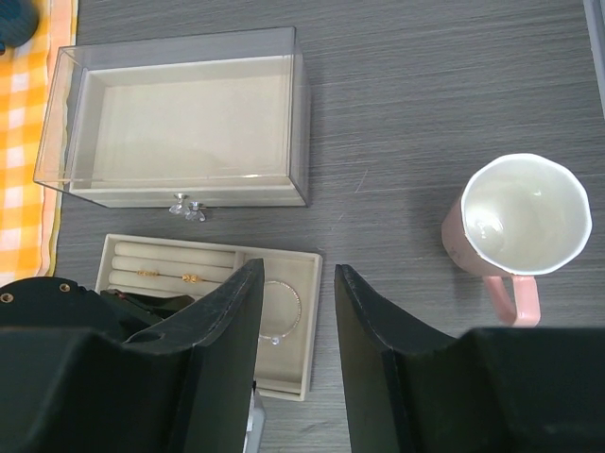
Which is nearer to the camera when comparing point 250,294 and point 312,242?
point 250,294

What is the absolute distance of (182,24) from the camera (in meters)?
0.459

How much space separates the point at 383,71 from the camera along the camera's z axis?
404mm

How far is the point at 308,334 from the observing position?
1.121ft

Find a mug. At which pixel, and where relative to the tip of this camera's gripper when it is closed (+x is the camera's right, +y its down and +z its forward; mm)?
[515,226], offset (193, -17, 181)

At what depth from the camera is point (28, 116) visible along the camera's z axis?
46.1cm

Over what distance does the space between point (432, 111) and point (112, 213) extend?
371 millimetres

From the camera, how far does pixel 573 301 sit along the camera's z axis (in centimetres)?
33.1

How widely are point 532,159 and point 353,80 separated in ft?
0.719

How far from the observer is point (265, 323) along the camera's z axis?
1.199 feet

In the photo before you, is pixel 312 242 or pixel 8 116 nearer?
pixel 312 242

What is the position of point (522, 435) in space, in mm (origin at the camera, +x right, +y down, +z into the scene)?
(18, 17, 29)

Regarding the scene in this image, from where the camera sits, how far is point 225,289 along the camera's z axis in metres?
0.111

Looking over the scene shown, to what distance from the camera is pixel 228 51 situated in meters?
0.346

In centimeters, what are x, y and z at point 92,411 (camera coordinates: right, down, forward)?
(-2.1, 1.9, 3.7)

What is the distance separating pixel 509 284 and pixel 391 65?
25.6 centimetres

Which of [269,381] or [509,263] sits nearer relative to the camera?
[509,263]

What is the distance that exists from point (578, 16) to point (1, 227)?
68.5 centimetres
